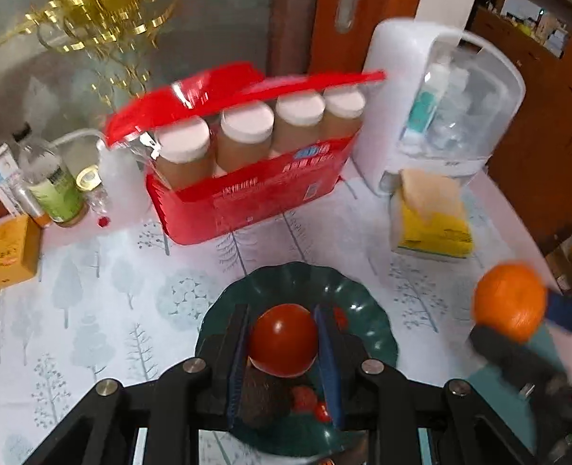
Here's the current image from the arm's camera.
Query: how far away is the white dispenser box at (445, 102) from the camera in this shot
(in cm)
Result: 41.0 centimetres
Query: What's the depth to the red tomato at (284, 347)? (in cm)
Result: 10.4 centimetres
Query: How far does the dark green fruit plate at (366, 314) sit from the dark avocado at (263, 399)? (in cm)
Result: 17.1 centimetres
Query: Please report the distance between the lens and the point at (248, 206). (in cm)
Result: 37.4 centimetres
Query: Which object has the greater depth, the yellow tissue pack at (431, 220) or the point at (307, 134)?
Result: the yellow tissue pack at (431, 220)
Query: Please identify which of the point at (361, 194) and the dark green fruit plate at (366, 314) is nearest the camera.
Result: the dark green fruit plate at (366, 314)
